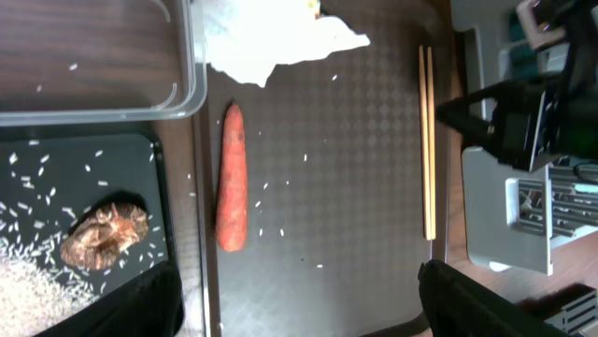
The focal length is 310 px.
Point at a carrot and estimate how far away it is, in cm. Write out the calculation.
Location: (231, 211)
Edge pixels: (231, 106), (231, 251)
Size in the image = 251 − 106 = 145 px
Actual size ≈ 13.6 cm
Distance from the camera = focal length × actual size / size in the image = 310 × 13.6 / 145 = 29.1 cm
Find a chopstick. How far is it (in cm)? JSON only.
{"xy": [428, 232], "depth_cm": 39.6}
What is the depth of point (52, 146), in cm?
24.1
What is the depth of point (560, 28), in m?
0.215
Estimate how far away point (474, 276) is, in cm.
43.6
